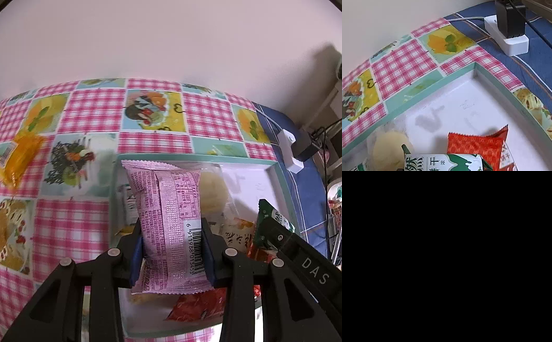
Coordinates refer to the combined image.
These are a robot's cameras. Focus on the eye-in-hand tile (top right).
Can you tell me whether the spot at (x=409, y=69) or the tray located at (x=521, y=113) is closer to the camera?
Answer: The tray located at (x=521, y=113).
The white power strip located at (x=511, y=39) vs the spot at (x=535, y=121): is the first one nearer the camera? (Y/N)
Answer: N.
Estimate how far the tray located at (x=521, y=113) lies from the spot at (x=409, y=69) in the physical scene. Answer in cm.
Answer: 22.1 centimetres.
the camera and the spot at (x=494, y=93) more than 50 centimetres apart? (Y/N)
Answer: N.
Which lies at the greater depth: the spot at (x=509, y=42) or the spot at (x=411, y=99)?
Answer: The spot at (x=509, y=42).
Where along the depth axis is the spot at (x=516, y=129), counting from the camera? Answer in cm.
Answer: 18.1 centimetres.
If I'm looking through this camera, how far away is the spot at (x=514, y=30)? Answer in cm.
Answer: 24.6 centimetres.
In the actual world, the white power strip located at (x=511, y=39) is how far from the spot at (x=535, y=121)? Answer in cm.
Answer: 16.0 centimetres.
